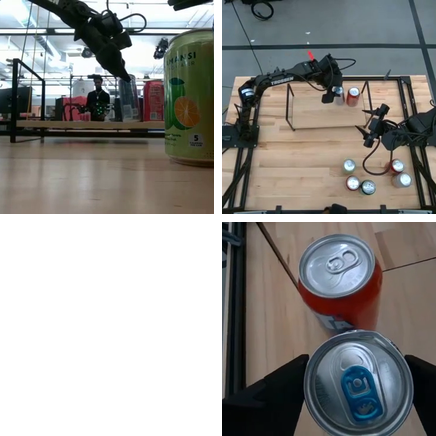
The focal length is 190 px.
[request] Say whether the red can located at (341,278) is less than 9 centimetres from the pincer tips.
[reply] Yes.
